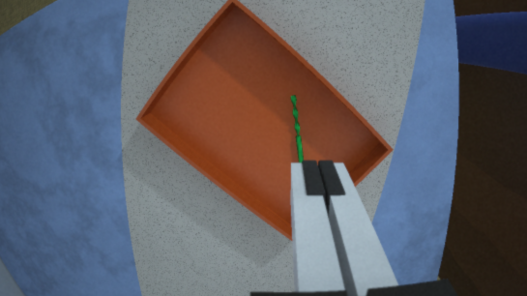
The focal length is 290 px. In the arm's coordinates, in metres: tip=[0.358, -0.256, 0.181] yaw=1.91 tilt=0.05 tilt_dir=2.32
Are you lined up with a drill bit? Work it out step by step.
Drill bit: at (297, 130)
Spot straight below the gripper: (296, 126)
Error right in the image ~ 0.000 m
Error up in the image ~ -0.003 m
Image right, in the arm's axes = (cos(yaw), sin(yaw)) = (cos(1.91), sin(1.91)) = (-0.333, 0.943)
Image up, in the arm's axes = (-sin(yaw), cos(yaw)) = (-0.943, -0.333)
Move = error right * image right + error up * image up = 0.000 * (-0.333, 0.943) + (-0.003) * (-0.943, -0.333) = (0.003, 0.001) m
Target = tip + move = (0.358, -0.256) + (0.003, 0.001) = (0.361, -0.255) m
Length of the move = sqrt(0.003**2 + 0.001**2) = 0.003 m
Lined up (within 0.02 m)? 0.003 < 0.02, so yes
